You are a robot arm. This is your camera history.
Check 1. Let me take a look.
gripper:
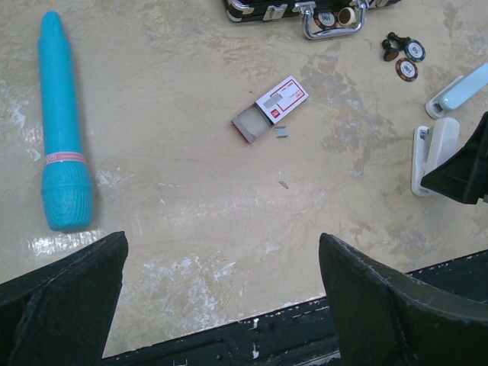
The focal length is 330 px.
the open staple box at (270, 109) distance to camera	40.5 cm
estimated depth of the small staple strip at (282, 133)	41.8 cm
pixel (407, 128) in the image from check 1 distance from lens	48.1 cm
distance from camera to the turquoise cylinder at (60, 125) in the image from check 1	31.1 cm
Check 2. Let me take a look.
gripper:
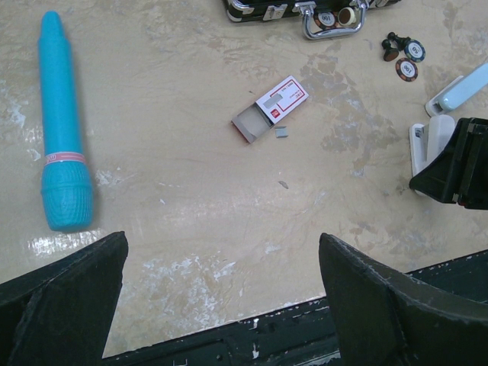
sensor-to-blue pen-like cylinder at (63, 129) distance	31.2 cm
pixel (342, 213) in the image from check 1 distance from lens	41.9 cm
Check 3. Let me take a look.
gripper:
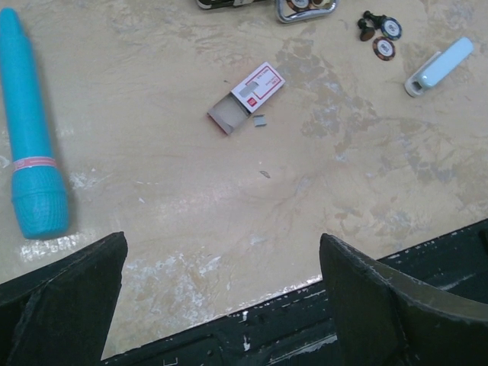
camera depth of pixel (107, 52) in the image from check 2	37.6 cm
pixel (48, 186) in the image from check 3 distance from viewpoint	28.9 cm
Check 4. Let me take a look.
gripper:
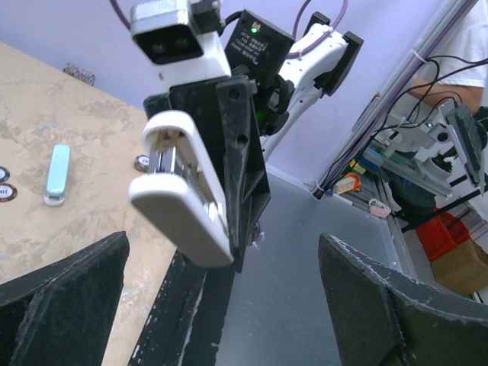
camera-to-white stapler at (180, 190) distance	14.6 cm
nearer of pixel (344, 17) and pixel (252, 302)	pixel (252, 302)
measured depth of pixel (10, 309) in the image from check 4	6.9 cm
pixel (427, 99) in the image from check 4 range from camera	78.0 cm
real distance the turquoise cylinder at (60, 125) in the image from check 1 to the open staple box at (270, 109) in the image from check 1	23.2 cm
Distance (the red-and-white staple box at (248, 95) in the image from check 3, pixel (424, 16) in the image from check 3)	36.9 cm
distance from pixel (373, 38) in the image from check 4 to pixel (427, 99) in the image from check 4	20.0 cm
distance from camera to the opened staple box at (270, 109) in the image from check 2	40.4 cm
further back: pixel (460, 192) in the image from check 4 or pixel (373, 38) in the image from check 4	pixel (460, 192) in the image from check 4
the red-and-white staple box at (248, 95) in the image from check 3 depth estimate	39.6 cm
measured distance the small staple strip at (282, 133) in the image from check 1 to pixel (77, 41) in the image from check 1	26.2 cm
